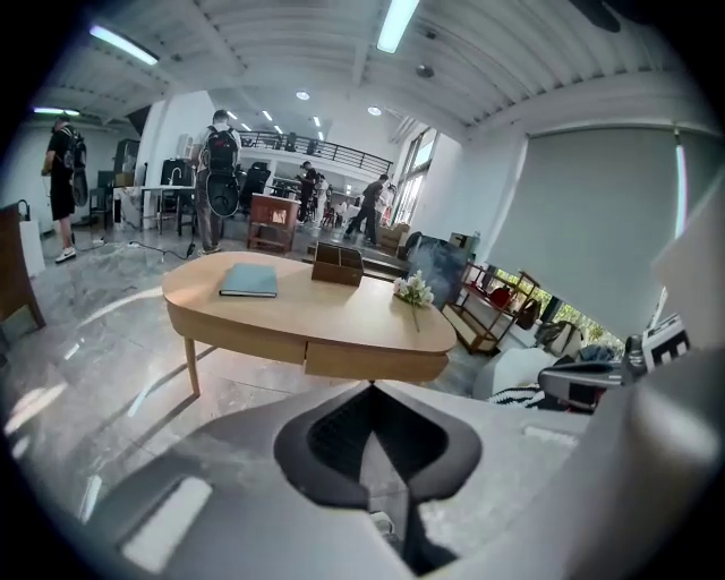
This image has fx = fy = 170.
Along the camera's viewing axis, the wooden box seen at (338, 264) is 25.4 inches out.
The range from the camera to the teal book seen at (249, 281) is 17.1 inches.
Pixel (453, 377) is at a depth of 38.4 inches.
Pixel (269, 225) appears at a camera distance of 79.5 inches.
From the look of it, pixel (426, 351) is 16.3 inches from the camera.
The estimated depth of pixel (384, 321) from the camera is 19.4 inches.
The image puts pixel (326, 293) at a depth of 21.1 inches.
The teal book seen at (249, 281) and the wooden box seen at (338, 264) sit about 12.5 inches from each other.
